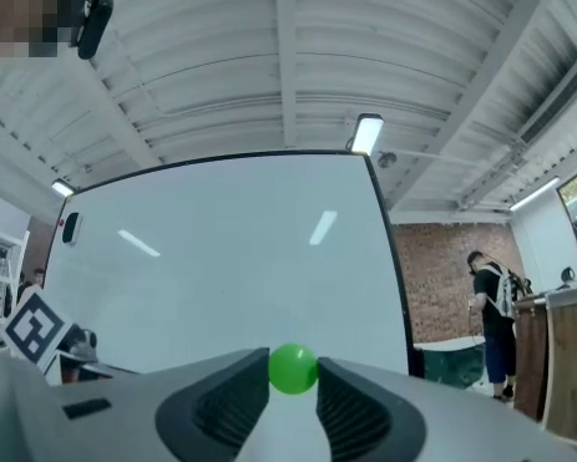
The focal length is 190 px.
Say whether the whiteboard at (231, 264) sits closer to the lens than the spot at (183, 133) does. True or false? true
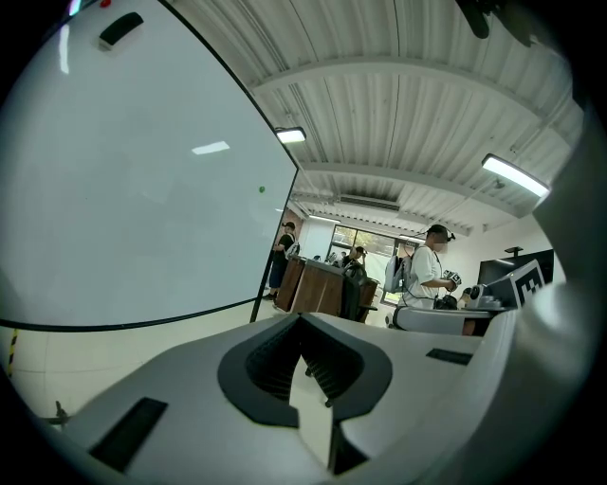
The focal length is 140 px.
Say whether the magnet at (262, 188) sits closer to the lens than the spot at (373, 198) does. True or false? true
